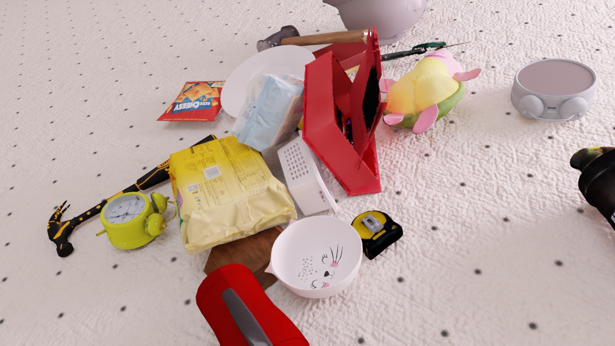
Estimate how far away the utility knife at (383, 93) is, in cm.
83.6
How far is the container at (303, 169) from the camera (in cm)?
66.8
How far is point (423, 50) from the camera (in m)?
0.862
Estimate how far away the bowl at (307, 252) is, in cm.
56.0
